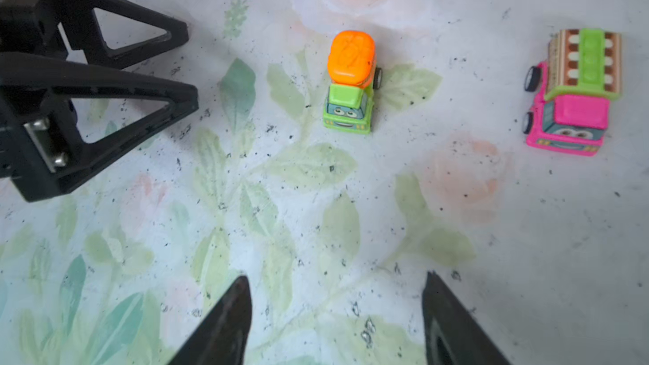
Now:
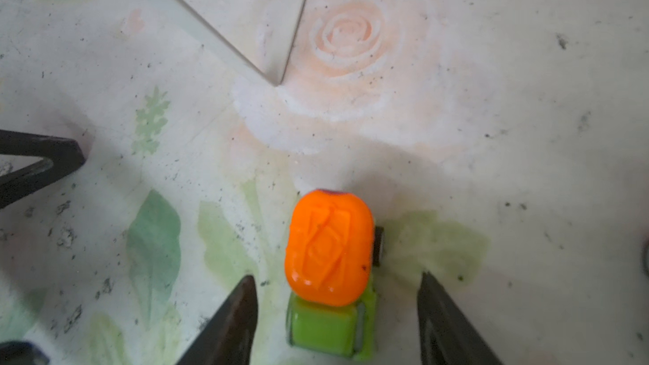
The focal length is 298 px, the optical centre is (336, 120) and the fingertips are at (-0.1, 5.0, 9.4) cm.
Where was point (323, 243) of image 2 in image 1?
[348, 50]
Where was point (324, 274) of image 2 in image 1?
[348, 63]
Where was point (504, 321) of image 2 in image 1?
[445, 117]
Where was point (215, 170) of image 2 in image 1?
[278, 46]
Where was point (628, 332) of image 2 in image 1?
[510, 119]
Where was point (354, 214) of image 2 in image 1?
[365, 38]
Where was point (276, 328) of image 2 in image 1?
[314, 128]
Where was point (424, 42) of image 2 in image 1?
out of view
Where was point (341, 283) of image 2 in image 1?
[356, 68]
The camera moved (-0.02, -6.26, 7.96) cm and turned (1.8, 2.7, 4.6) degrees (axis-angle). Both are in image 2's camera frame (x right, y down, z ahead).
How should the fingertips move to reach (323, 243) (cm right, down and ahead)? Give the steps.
Match in image 1: (348, 50)
Lens distortion: small, but non-square pixels can throw off triangulation
Depth by eye ≈ 8.4 cm
Right of the camera ≈ -0.4 cm
Down from the camera ≈ 3.2 cm
From the fingertips = (right, down, depth) − fingertips = (-0.4, 3.2, 8.4) − (-0.1, 5.0, 9.4) = (-0.3, -1.8, -1.0) cm
Would closing now pinch that exact spot? no
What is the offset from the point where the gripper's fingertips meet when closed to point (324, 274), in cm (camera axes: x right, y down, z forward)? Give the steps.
Match in image 1: (348, 63)
Lens distortion: small, but non-square pixels can throw off triangulation
Depth by eye ≈ 8.1 cm
Right of the camera ≈ -0.3 cm
Down from the camera ≈ 3.9 cm
From the fingertips = (right, down, depth) − fingertips = (-0.3, 3.9, 8.1) − (-0.1, 5.0, 9.4) = (-0.2, -1.1, -1.3) cm
Would closing now pinch that exact spot? maybe
